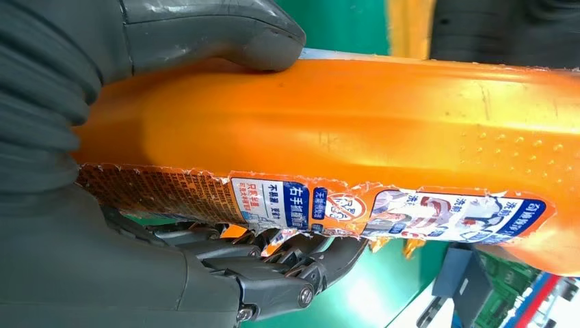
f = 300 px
> Give me the range from the camera to pixel column 422, row 26. Report lengths in centimetres.
Looks like 37.4 centimeters.
> 67 centimeters — is pixel column 370, row 33 closer than that to the camera?
Yes
> What's the as-the-crow-flies distance from pixel column 370, row 33 to pixel column 422, row 26? Report lengths in centimetres.
9.0 centimeters
> Depth to pixel column 366, row 24, please. Report lengths in centimetres.
Approximately 32.9 centimeters.
